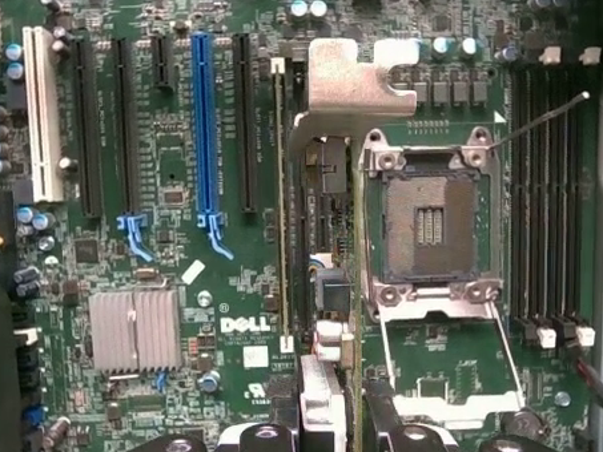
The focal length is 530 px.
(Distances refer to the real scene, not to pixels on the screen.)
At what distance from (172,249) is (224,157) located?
56 mm

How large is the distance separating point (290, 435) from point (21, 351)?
0.221 m

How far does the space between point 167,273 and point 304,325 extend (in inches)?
3.05

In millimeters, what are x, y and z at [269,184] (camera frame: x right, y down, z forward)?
(-17, -22, 275)

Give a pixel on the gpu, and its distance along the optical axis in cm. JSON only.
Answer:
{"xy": [318, 217], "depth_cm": 27.4}

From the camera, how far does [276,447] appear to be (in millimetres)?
101

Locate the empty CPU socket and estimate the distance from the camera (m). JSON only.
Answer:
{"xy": [430, 224], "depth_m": 0.278}

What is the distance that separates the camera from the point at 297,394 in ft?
0.451

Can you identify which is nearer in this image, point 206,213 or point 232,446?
point 232,446

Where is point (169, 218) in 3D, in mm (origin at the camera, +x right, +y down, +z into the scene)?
(-69, -4, 275)

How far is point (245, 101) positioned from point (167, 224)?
76 millimetres

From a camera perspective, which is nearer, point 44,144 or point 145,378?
point 44,144

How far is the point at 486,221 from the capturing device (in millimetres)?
280

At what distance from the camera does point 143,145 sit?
10.73 inches

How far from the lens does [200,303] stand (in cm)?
27.7

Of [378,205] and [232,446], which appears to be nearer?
[232,446]

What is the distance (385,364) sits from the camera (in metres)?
0.283

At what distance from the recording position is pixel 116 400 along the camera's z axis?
0.281 meters

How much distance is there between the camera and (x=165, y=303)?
0.269 metres
